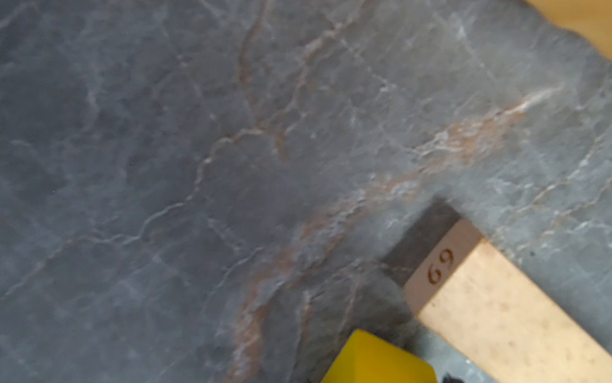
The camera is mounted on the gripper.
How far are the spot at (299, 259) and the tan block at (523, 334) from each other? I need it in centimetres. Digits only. 6.0
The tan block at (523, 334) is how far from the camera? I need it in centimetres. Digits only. 8.4
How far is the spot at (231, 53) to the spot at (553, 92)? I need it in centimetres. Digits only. 7.9
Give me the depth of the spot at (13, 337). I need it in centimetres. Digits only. 10.0
